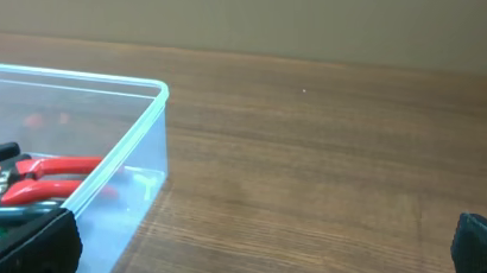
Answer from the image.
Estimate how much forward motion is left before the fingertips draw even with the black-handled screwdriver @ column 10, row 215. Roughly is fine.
163 mm
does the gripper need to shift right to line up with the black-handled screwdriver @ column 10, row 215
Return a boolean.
false
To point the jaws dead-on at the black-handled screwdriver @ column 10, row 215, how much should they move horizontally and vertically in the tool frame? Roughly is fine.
left: 207 mm, then down: 149 mm
